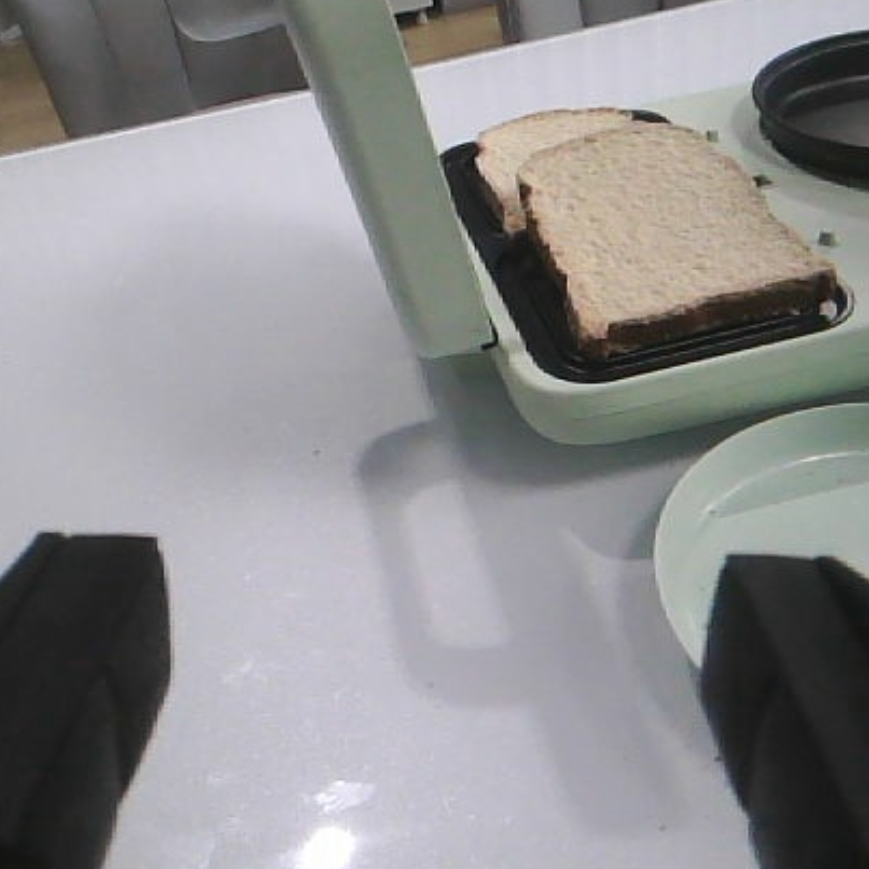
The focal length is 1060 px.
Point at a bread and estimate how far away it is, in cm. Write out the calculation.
Location: (660, 240)
Opposite edges: (544, 258), (766, 205)
Apparent span = sqrt((766 - 544)^2 + (258 - 205)^2) = 228 px
True span: about 10.1 cm
Distance = focal length * true span / apparent span = 1060 * 10.1 / 228 = 47.0 cm
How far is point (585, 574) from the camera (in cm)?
41.7
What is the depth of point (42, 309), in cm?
65.1
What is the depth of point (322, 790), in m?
0.36
